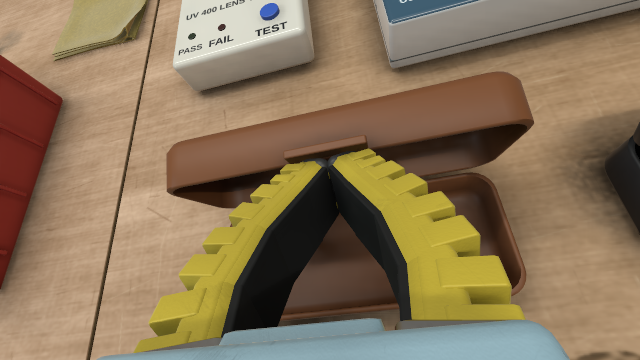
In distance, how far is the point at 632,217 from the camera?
0.183 metres

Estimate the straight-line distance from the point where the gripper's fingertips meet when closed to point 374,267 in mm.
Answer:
95

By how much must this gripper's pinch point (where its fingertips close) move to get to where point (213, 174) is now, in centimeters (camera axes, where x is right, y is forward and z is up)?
(-5.7, 0.6, 0.5)

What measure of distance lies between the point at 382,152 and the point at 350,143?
0.267 ft

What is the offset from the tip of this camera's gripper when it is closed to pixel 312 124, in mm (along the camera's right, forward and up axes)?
(-10, 1, 28)

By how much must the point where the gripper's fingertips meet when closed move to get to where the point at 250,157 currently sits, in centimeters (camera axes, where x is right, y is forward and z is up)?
(-3.9, 0.4, 1.3)

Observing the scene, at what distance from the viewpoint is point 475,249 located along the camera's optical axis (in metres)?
0.076

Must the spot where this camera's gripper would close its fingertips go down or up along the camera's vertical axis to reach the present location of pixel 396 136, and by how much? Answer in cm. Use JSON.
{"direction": "up", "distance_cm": 2.1}

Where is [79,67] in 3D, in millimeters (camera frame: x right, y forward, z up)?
(-309, 397, 145)

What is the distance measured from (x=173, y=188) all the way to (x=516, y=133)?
164 mm

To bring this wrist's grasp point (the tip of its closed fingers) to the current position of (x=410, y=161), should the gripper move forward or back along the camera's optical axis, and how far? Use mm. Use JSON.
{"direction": "forward", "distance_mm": 58}

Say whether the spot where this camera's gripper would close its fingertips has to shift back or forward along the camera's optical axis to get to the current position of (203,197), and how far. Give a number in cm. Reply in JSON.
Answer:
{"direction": "forward", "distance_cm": 4.8}

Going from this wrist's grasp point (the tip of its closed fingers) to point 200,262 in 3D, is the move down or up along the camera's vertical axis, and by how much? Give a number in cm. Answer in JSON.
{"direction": "down", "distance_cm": 2.2}

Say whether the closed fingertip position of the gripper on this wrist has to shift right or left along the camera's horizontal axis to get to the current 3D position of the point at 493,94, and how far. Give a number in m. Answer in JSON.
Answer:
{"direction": "right", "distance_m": 0.065}

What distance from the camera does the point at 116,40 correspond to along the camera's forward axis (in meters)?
0.393

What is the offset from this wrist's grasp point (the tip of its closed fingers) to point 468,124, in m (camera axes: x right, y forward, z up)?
(0.054, -0.014, 0.025)

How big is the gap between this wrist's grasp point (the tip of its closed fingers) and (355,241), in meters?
0.092

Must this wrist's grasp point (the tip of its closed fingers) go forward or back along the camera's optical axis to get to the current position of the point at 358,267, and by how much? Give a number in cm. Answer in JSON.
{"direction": "forward", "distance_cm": 7.2}

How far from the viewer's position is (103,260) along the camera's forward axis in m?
0.268

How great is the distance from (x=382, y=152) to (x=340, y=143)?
0.269 ft
